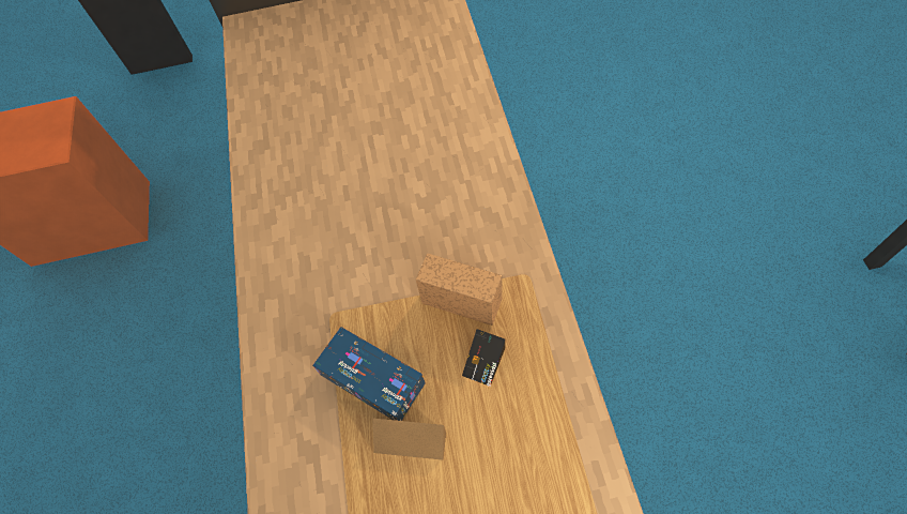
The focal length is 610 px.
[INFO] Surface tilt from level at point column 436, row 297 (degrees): 90
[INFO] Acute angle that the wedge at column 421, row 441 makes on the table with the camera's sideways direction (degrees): 6
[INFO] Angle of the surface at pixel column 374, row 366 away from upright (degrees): 90
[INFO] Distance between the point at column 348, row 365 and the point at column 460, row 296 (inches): 8.1
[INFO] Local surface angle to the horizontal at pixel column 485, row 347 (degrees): 30
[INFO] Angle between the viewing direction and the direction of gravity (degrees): 29
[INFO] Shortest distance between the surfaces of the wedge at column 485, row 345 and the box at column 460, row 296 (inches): 1.1
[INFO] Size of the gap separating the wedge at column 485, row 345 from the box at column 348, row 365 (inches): 2.3
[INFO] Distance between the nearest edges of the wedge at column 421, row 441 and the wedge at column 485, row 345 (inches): 3.6
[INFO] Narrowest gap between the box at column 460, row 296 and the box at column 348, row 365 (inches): 4.5
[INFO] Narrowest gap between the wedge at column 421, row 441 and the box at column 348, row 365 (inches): 0.2
